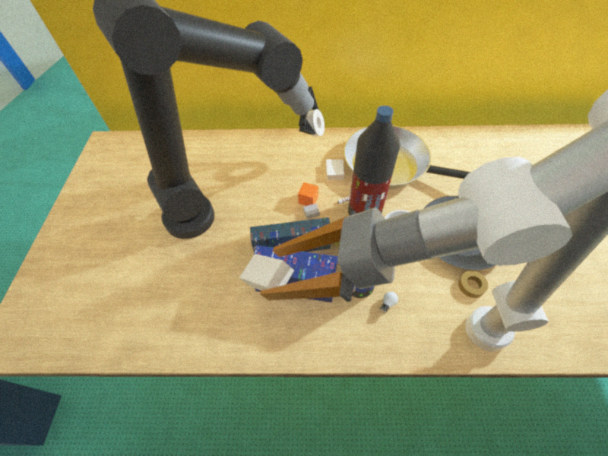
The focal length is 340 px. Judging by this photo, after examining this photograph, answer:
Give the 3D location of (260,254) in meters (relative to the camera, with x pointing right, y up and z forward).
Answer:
(-0.091, -0.055, 0.715)

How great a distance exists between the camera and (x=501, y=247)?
0.27m

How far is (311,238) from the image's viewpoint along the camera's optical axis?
425mm

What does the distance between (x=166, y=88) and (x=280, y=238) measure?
1.201ft

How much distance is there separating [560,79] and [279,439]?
60.28 inches

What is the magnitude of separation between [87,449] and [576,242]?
1.62m

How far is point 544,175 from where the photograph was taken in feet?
0.89

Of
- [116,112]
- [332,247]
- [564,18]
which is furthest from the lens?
[116,112]

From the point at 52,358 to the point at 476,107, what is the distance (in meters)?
1.34

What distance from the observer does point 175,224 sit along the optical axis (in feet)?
2.76

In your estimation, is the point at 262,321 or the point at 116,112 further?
the point at 116,112

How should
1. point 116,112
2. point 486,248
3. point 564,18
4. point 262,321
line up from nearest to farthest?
point 486,248 → point 262,321 → point 564,18 → point 116,112

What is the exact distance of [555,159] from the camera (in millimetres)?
275

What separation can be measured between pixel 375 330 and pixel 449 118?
0.82 metres

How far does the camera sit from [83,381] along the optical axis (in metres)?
1.39

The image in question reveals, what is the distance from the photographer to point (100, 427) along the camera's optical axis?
1299 millimetres

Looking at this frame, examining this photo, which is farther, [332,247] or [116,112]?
[116,112]

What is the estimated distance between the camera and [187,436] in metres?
1.27

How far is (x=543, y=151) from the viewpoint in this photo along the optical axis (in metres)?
1.00

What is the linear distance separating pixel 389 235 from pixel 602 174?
0.551 feet

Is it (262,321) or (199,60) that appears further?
(262,321)

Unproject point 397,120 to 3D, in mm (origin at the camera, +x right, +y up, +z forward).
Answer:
(322, 369, 1172)

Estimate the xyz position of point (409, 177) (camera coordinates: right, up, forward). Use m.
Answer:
(0.293, 0.141, 0.952)
